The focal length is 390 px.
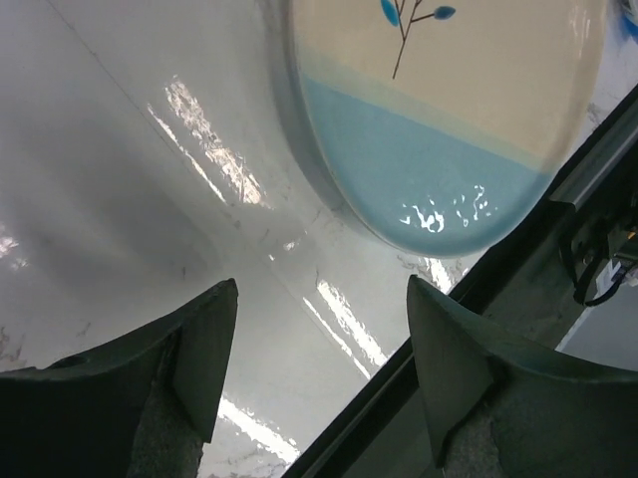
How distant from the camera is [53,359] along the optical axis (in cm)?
13.2

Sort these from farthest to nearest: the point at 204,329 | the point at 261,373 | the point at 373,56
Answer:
the point at 261,373, the point at 373,56, the point at 204,329

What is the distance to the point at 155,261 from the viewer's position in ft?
0.462

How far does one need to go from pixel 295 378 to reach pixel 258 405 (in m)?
0.021

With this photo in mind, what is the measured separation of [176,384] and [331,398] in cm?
13.7

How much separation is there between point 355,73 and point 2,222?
0.131 meters

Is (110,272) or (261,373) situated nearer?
(110,272)

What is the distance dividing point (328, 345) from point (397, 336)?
0.048 m

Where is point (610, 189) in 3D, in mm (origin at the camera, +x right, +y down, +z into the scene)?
(227, -40, 307)

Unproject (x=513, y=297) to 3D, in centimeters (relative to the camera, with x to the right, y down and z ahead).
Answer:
(13.5, 4.1, 27.8)

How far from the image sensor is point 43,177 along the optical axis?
11.7 cm

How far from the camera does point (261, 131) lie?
0.490 ft

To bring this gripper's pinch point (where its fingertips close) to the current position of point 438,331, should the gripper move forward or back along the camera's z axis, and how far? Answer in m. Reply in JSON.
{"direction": "back", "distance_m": 0.041}

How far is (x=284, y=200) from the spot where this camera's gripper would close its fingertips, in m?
0.040

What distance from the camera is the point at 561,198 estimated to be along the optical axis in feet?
0.970

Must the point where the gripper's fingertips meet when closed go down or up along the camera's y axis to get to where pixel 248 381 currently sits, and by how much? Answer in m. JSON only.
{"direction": "down", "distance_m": 0.046}

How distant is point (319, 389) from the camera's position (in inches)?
8.01

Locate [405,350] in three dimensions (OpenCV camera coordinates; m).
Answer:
(0.049, 0.066, 0.236)

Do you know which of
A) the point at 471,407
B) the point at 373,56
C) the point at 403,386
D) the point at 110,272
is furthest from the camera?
the point at 403,386

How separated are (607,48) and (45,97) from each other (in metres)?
0.324

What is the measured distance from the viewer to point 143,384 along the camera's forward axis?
0.239 ft

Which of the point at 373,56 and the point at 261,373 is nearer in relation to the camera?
the point at 373,56

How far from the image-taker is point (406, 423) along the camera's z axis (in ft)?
0.817

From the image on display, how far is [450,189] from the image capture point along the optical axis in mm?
203

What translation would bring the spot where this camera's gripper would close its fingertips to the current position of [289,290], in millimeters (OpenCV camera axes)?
(-14, 4, 27)

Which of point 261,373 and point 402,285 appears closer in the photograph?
point 261,373

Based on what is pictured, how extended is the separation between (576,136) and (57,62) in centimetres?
27.4
